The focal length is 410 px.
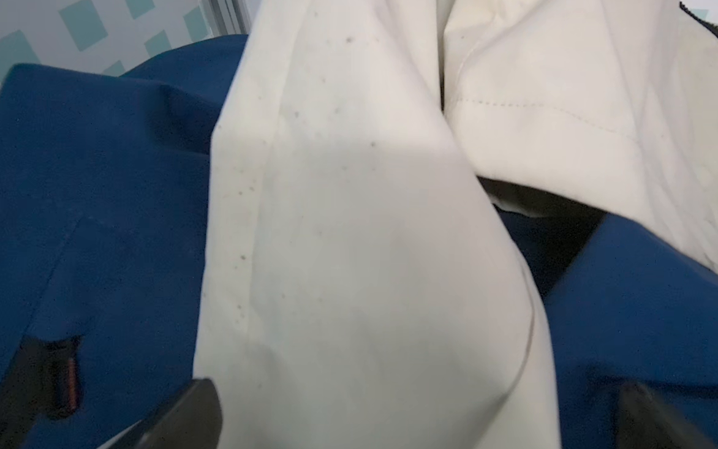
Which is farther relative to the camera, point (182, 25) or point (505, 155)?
point (182, 25)

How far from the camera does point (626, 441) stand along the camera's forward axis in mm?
89

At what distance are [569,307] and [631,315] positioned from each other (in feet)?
0.05

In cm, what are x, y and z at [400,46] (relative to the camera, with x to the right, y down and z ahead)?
(1.1, -4.4, 10.4)

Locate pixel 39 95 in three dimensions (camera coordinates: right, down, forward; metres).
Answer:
(-0.090, -0.036, 0.128)

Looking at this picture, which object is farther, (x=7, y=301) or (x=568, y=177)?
(x=7, y=301)

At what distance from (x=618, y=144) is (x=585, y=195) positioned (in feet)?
0.07

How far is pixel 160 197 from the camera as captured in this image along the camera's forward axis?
0.14 m

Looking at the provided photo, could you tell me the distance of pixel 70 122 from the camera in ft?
0.43

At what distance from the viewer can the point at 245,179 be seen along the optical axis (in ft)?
0.38

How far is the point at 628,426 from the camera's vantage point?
87mm

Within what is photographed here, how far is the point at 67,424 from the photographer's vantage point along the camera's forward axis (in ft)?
0.47

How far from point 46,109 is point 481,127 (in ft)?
0.41

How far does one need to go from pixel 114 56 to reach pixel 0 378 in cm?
29.1

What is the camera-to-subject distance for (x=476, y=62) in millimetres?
124

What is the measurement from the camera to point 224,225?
118 mm

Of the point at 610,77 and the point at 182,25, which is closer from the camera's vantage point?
the point at 610,77
